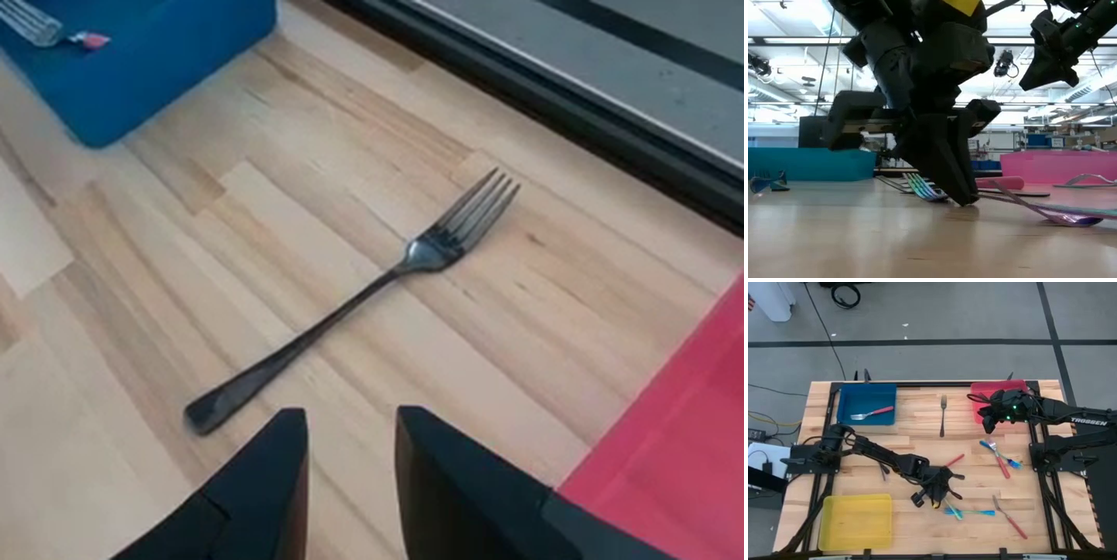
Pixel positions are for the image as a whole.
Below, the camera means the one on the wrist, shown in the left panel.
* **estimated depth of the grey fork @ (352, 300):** 0.348m
